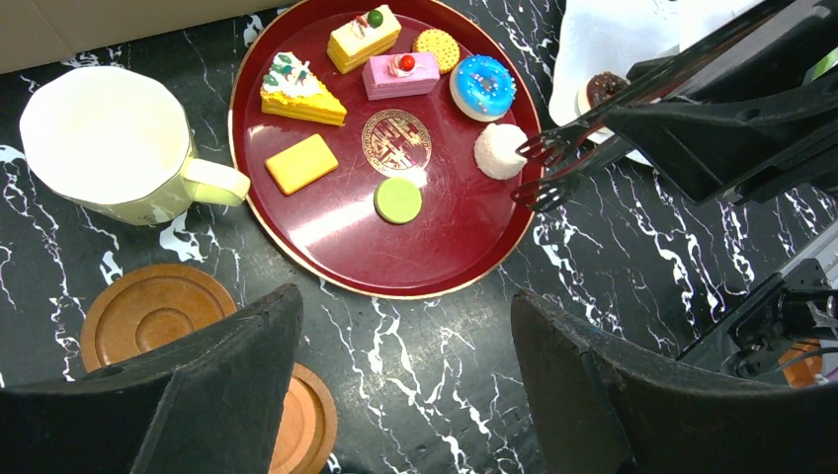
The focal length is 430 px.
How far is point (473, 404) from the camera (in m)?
0.406
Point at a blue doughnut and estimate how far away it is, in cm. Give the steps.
Position in the image: (484, 83)
Endpoints: (459, 63), (509, 107)
Span in the image = sqrt((509 - 459)^2 + (107 - 63)^2) = 67 px
Physical span ≈ 6.6 cm
Depth = focal length * physical span / span in the image = 430 * 6.6 / 67 = 42.4 cm
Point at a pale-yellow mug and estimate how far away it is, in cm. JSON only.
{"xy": [106, 133], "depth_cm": 24.2}
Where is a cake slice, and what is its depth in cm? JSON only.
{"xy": [297, 98], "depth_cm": 35.8}
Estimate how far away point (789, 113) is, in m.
0.192
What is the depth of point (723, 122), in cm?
21.7
